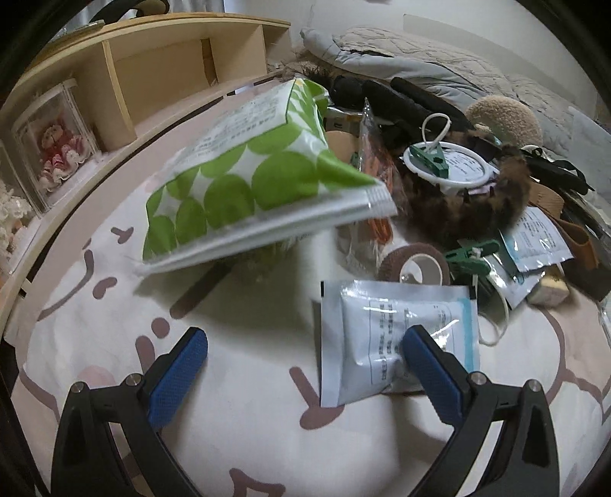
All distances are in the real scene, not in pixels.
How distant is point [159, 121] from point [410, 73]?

712 mm

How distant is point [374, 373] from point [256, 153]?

110 mm

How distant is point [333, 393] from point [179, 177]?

130 mm

